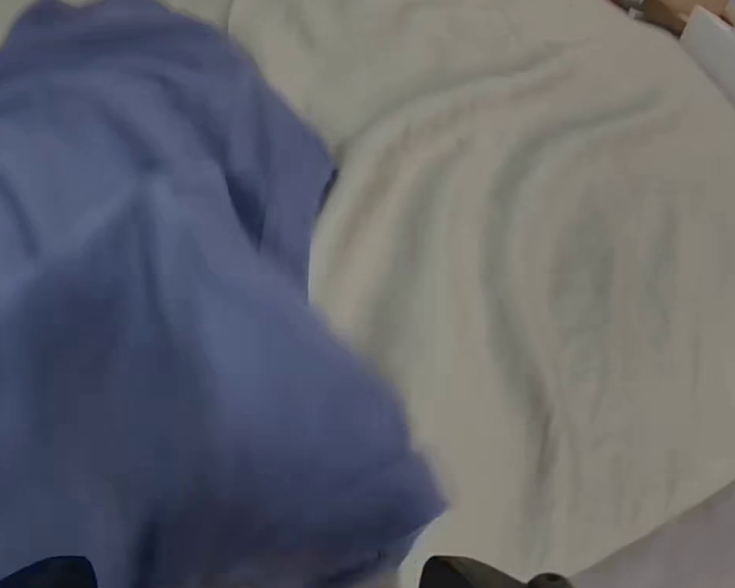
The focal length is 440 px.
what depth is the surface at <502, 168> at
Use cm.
22.8cm
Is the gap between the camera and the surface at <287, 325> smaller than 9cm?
no
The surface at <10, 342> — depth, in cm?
18.2cm
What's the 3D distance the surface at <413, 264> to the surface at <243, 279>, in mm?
79mm
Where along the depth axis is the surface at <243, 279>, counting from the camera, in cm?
20.2cm
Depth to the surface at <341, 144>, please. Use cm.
22.0cm
